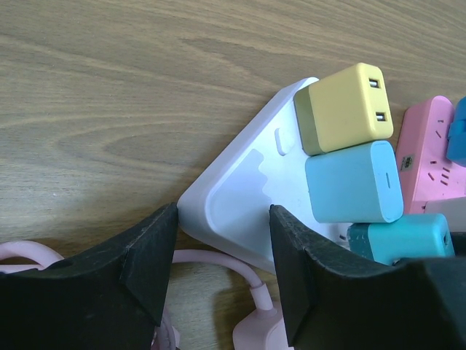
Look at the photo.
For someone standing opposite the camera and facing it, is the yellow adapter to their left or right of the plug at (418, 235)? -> right
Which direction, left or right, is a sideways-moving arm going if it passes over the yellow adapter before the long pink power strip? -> right
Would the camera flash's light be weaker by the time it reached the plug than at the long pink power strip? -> no
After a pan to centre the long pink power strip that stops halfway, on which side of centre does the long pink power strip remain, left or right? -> right
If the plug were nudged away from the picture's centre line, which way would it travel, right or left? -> right
